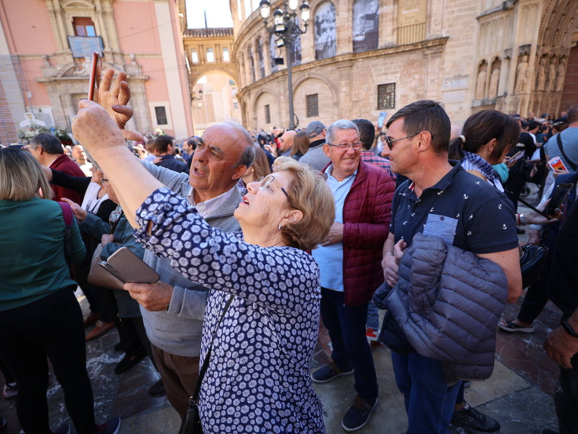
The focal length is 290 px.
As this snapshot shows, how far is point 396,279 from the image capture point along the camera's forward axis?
187 cm

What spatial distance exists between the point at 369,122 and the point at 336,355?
2.93m

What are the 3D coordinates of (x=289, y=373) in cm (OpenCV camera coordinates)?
(0, 62, 116)

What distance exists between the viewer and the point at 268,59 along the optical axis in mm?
23376

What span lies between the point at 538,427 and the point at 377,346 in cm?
134

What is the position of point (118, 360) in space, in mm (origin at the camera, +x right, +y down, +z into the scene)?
(-1901, 1601, 3209)

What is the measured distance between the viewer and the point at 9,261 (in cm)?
176

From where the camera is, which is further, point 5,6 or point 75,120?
point 5,6

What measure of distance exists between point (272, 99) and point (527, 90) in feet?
55.6

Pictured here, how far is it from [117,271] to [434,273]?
56.8 inches

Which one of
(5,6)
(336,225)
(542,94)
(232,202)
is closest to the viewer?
(232,202)

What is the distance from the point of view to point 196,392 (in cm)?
127

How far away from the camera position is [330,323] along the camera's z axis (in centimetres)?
265

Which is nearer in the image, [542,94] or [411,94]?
[542,94]

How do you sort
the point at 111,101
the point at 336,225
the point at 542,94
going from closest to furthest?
the point at 111,101, the point at 336,225, the point at 542,94

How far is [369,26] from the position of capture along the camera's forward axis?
1835cm

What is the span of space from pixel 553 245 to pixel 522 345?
110 centimetres

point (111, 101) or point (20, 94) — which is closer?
point (111, 101)

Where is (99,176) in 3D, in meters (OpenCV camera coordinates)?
(-1.78, -0.38, 2.69)

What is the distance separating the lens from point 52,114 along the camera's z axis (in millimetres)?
19508

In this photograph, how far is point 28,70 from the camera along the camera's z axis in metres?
18.7

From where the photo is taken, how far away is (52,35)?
62.4ft

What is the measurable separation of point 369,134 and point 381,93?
17280mm
